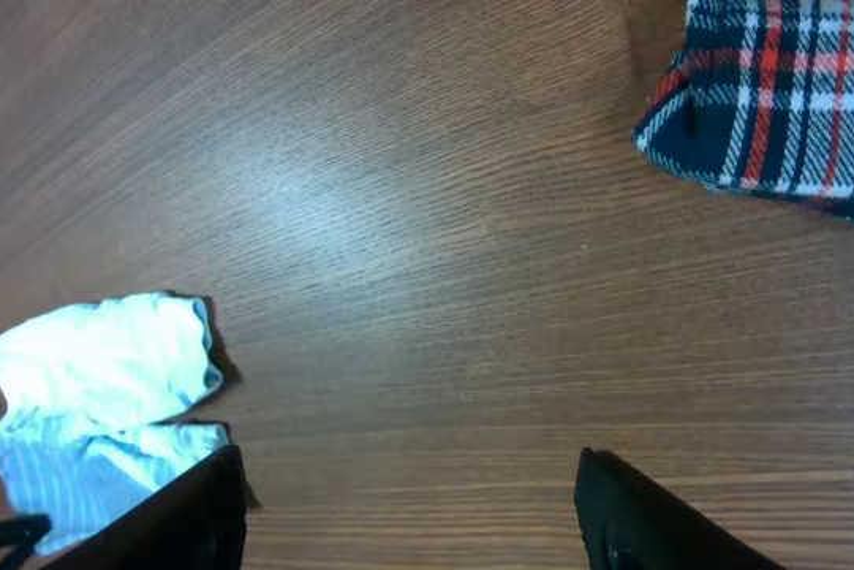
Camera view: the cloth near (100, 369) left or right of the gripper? I'm going with left.
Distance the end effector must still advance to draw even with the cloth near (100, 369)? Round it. Around 25 centimetres forward.
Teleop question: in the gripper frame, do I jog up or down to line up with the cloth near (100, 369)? It's down.
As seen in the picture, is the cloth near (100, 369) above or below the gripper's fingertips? In the picture, the cloth near (100, 369) is above the gripper's fingertips.
